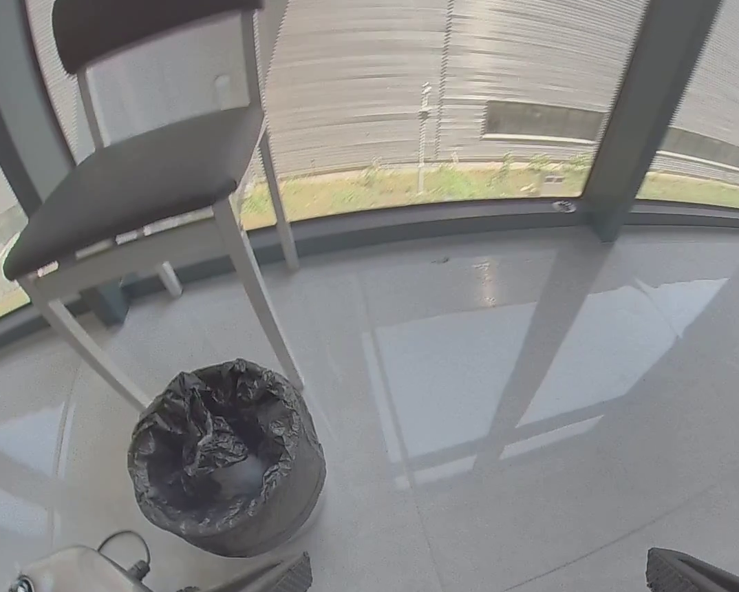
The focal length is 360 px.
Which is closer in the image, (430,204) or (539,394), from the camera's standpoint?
(539,394)

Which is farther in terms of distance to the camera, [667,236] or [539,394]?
[667,236]

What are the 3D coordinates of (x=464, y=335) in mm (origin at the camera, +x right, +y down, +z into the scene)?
(212, 87, 787)

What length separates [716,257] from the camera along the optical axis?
965 mm

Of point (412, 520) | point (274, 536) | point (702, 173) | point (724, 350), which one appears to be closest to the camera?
point (274, 536)

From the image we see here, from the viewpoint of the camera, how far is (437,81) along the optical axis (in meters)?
0.835

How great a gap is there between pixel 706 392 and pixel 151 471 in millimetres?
1096

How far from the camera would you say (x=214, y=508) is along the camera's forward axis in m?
0.338

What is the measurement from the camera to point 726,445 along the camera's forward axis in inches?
18.78

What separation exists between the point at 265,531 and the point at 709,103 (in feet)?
5.536

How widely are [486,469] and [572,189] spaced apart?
37.76 inches

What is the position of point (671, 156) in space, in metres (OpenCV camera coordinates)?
(1.041, -0.586, 0.991)

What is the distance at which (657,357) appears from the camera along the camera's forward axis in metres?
0.675

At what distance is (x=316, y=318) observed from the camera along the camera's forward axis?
0.870m

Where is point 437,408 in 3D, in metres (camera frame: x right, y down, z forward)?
(0.129, 0.217, 0.661)

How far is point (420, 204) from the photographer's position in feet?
3.482

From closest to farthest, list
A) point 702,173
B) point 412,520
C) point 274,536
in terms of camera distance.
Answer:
1. point 274,536
2. point 412,520
3. point 702,173

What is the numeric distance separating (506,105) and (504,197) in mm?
285

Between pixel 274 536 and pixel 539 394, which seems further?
pixel 539 394

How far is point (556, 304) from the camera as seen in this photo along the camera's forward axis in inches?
32.60

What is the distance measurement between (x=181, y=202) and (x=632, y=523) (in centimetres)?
84.1

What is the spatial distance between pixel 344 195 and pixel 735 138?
1.518m

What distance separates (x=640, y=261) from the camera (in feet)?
3.107
